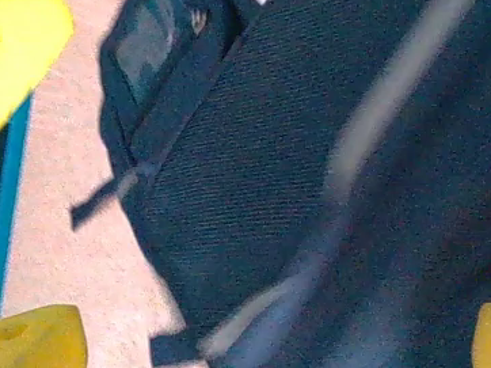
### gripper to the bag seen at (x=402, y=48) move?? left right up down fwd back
To get to the bag: 5.1 cm right, 0.9 cm up and 13.8 cm forward.

